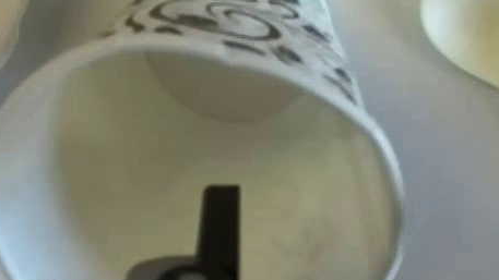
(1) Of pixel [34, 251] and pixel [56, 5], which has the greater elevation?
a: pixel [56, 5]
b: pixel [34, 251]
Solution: b
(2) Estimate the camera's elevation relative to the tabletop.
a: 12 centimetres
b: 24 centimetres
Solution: b
